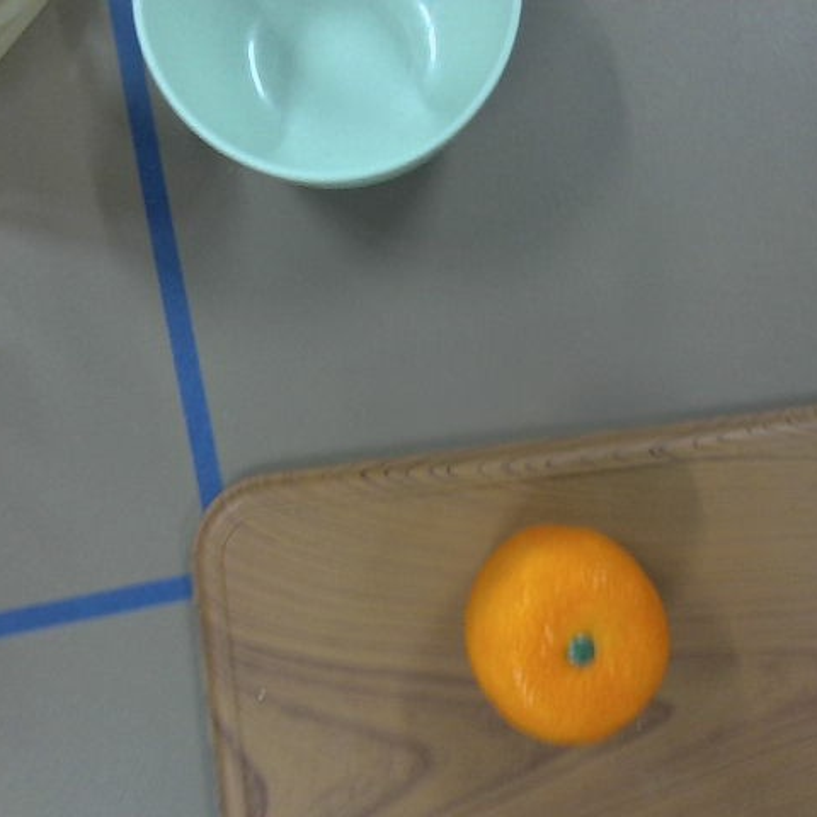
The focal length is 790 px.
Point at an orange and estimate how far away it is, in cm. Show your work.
Location: (567, 620)
Edge pixels: (500, 547), (630, 720)
Apparent size = sqrt((630 - 500)^2 + (720 - 547)^2) = 216 px
True size ≈ 7.1 cm
Distance from the camera = focal length * true size / apparent size = 790 * 7.1 / 216 = 26.0 cm
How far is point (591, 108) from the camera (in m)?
0.331
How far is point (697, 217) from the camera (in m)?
0.329
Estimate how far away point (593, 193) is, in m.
0.330
